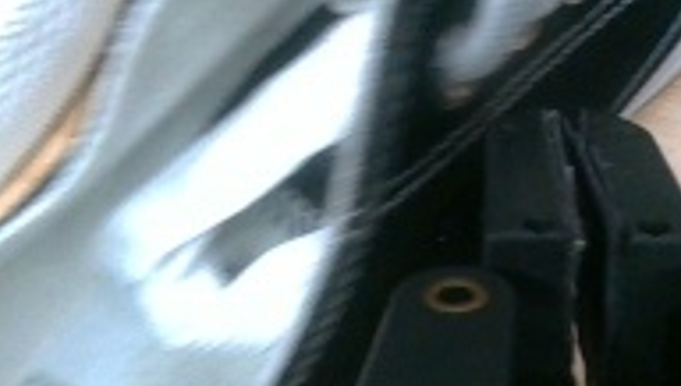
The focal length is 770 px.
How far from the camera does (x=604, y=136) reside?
101 millimetres

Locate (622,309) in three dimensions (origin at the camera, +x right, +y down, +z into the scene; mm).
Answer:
(29, 12, 77)

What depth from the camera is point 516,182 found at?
0.087 metres

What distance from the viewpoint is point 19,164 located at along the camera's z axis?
17.3 cm

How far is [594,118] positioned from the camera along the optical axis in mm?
110

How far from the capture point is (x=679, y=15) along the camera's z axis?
0.432 feet

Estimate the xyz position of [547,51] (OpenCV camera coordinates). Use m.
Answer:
(0.031, -0.021, 0.112)

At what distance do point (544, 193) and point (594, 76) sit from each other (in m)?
0.055

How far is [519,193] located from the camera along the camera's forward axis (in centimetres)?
8.5

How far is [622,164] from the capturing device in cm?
9.1

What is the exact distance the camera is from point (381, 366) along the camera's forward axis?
2.58 inches

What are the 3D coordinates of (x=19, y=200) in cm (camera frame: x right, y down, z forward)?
(-6.4, 0.1, 17.3)

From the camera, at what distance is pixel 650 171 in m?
0.088
